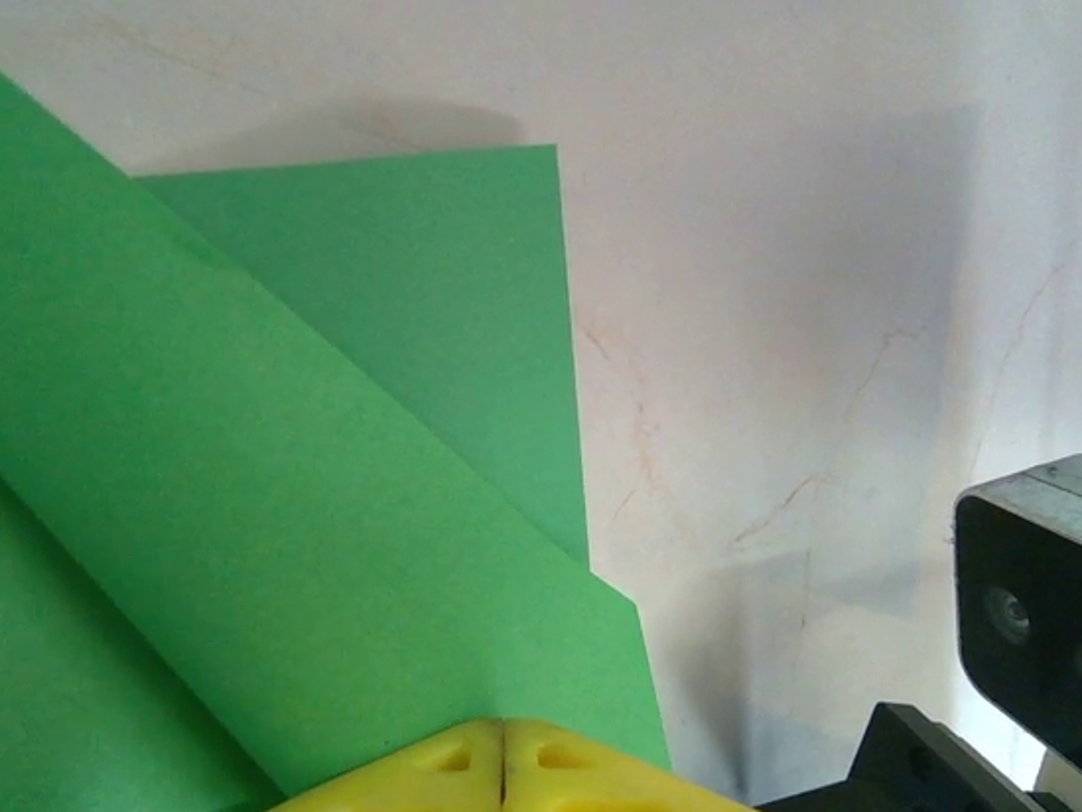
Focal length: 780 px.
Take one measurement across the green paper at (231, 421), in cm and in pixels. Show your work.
True size ≈ 2.9 cm
Edge pixels: (95, 580), (310, 331)
Size in the image = sqrt((310 - 95)^2 + (580 - 331)^2) = 329 px
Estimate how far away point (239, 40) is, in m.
0.073
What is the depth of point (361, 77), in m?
0.083
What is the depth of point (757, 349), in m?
0.152
